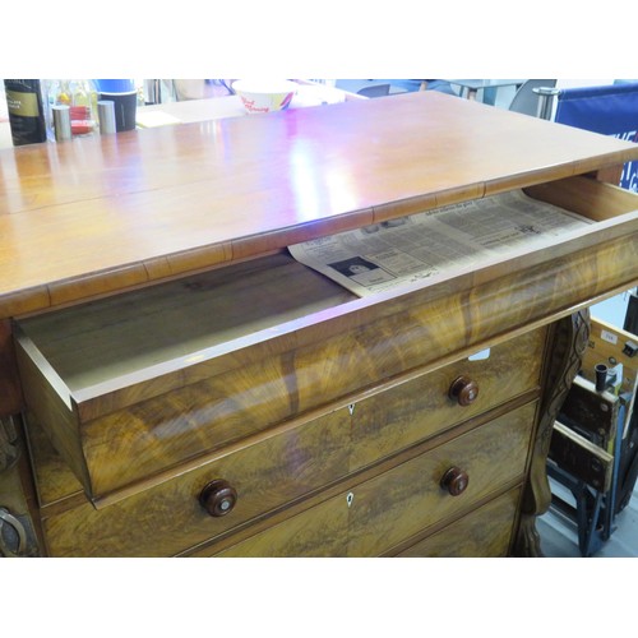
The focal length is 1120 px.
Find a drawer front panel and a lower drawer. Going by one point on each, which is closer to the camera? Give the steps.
Drawer front panel: pixel (250, 482), depth ≈ 190.5 cm
Lower drawer: pixel (402, 498), depth ≈ 221.3 cm
Depths: 190.5 < 221.3
Closer: drawer front panel
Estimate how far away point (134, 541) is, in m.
1.822
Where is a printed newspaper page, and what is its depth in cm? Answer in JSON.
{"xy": [434, 241], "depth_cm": 210.9}
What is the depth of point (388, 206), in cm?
181.3
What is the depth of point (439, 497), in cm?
230.2
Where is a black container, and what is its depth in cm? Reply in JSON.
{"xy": [26, 111], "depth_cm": 204.0}
